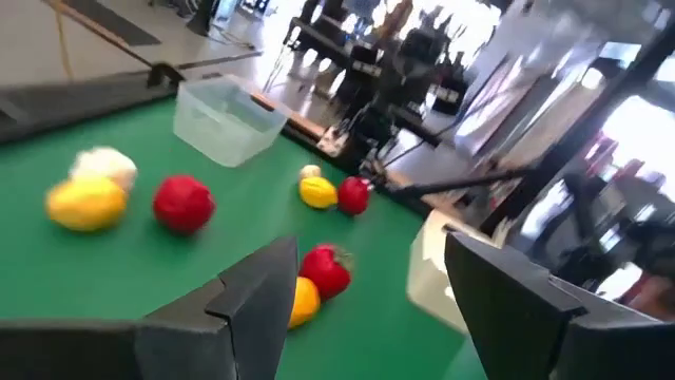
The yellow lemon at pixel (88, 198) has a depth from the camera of 33 cm.
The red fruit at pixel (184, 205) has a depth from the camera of 38 cm.
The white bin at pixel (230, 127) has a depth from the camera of 52 cm.
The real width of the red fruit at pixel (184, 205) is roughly 6 cm.
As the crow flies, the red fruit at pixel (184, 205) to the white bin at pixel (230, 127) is 19 cm.
